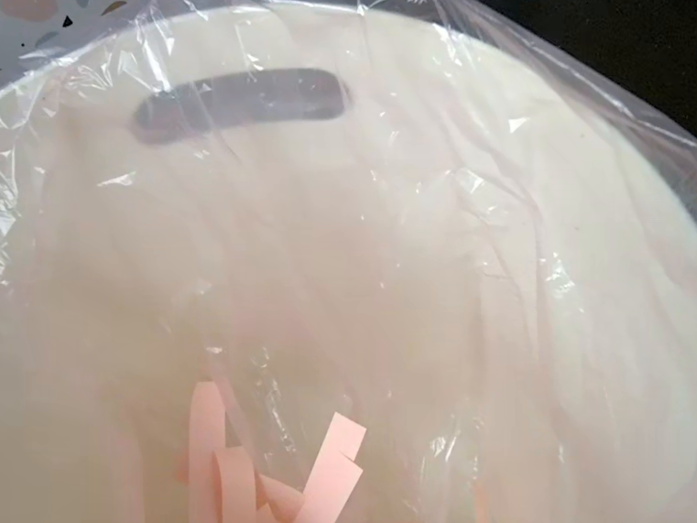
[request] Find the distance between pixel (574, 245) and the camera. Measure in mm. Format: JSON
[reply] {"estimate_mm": 216}
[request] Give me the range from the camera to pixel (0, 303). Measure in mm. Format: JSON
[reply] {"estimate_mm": 220}
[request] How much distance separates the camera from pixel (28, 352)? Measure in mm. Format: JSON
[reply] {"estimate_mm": 235}
